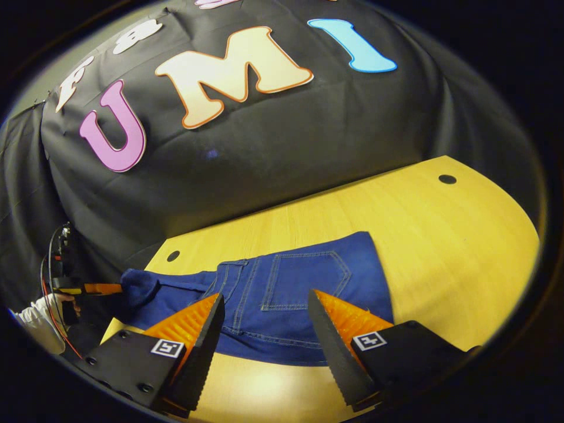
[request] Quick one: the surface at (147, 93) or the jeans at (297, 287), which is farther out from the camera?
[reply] the surface at (147, 93)
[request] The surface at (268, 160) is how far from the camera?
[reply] 47.3 cm
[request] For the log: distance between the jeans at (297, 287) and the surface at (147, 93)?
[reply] 65.6 cm
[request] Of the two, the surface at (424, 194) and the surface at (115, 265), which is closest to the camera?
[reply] the surface at (424, 194)
